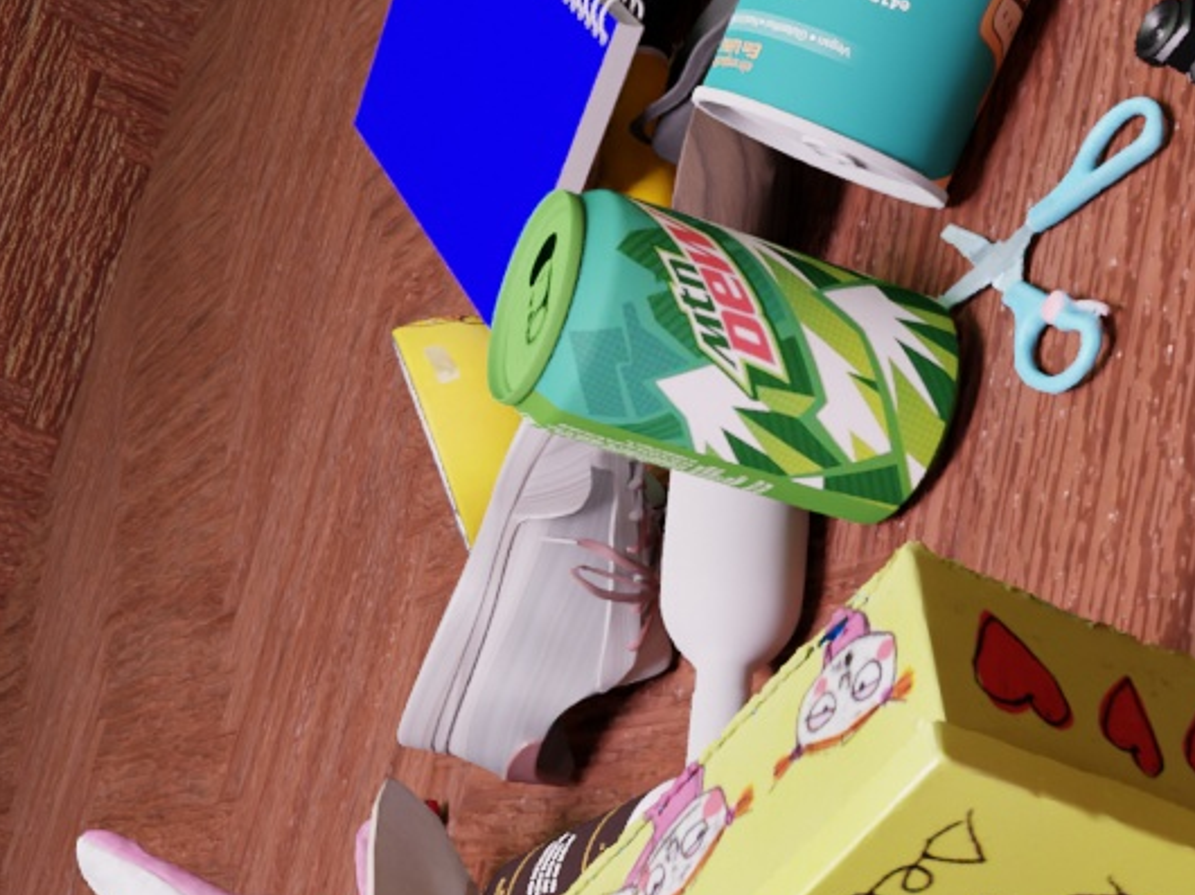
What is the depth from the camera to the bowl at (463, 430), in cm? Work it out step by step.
Edge pixels: (399, 326), (475, 539)
Real size across the line of sight ~ 10.9 cm
Apparent size = sqrt((475 - 399)**2 + (539 - 326)**2) = 226 px
Focal length ~ 2070 px
Depth = focal length * real size / apparent size = 2070 * 10.9 / 226 = 99.8 cm
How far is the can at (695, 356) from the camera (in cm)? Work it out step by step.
Edge pixels: (501, 285), (948, 431)
Real size across the line of sight ~ 15.9 cm
Apparent size = sqrt((948 - 501)**2 + (431 - 285)**2) = 470 px
Depth = focal length * real size / apparent size = 2070 * 15.9 / 470 = 70.0 cm
